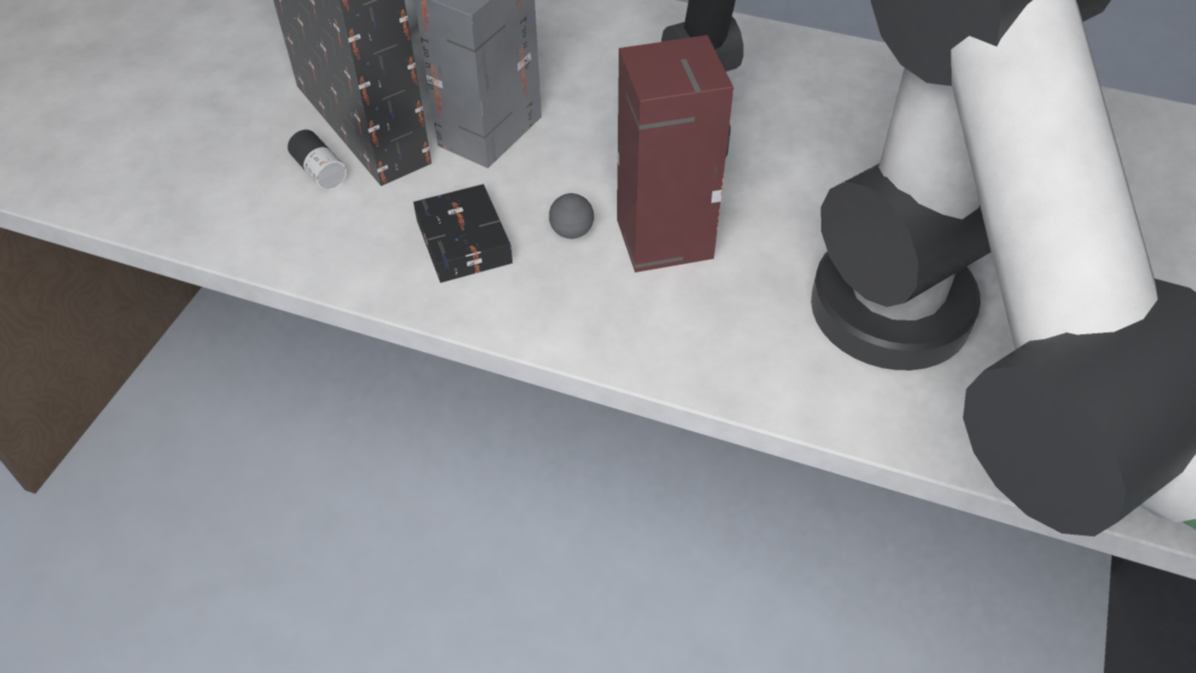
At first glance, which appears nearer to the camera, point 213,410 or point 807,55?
point 807,55

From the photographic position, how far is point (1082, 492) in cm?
58.0

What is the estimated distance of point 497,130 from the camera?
1.056 m

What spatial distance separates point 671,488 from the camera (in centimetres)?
163.6

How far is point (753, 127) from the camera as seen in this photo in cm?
111.1

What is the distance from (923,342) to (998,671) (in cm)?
77.8

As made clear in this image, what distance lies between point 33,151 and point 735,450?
105.8cm

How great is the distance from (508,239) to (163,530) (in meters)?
0.926

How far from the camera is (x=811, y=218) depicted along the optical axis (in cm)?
102.5

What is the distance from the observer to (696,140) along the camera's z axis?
872 millimetres

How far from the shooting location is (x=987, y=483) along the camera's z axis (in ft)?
2.746

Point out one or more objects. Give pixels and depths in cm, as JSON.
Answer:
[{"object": "battery", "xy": [317, 159], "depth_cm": 103.5}]

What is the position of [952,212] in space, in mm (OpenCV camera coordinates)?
(268, -94, 801)

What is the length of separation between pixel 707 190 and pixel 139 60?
0.690 meters

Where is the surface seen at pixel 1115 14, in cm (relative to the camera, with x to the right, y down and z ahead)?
(117.8, -73.4, 241.9)

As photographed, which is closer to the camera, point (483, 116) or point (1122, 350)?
point (1122, 350)

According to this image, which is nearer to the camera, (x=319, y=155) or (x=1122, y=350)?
(x=1122, y=350)

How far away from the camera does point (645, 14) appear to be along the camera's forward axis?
1.240 m
